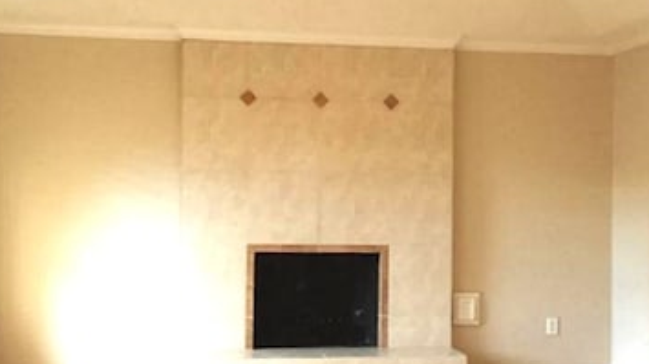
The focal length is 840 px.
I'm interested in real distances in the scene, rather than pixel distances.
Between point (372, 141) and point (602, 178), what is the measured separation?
181 cm

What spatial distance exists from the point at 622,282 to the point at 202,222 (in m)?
3.10

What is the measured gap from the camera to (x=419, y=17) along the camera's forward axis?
5.80 m

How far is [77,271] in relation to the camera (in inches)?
228

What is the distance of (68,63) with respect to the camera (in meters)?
5.84

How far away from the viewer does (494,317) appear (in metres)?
6.17

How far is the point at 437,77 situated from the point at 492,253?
4.48ft

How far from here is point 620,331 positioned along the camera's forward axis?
20.1ft

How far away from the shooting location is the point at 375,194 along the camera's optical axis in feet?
19.7

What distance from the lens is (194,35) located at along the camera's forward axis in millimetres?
5869

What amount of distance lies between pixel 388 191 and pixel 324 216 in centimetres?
50

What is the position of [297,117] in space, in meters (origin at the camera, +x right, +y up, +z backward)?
(-0.19, 0.45, -5.96)

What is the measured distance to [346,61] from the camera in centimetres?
602

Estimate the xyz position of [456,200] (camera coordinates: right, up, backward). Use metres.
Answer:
(0.98, -0.14, -6.19)

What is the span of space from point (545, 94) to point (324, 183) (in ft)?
6.01

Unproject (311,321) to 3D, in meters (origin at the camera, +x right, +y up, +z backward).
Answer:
(-0.09, -1.00, -6.01)

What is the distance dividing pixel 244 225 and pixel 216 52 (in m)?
1.23

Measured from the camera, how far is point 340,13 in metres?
5.75
